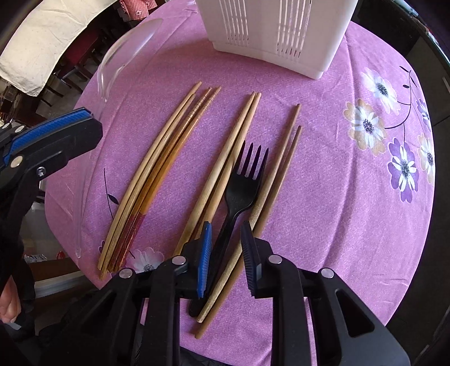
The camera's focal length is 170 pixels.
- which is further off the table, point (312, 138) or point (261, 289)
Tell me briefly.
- Of point (312, 138) and point (261, 289), point (261, 289) is higher.
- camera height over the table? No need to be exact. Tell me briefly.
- The camera is 141 mm above the table.
